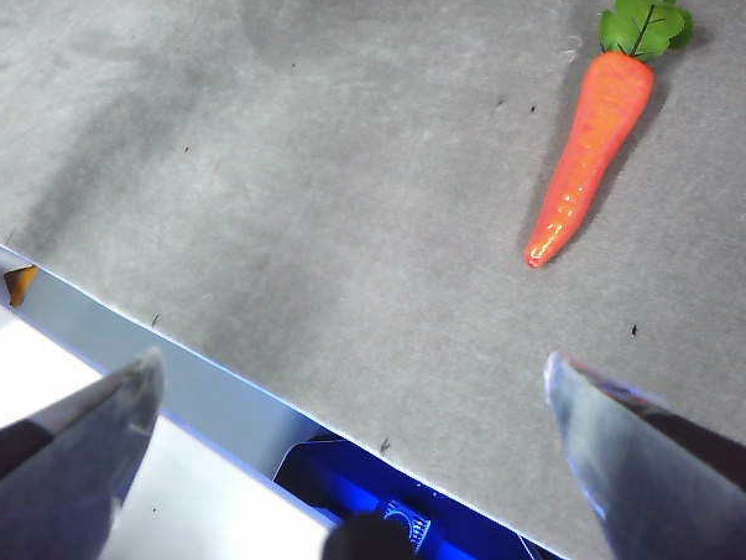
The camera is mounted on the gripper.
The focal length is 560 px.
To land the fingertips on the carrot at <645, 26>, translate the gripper 17.0 centimetres right, 8.2 centimetres up and 24.4 centimetres forward.
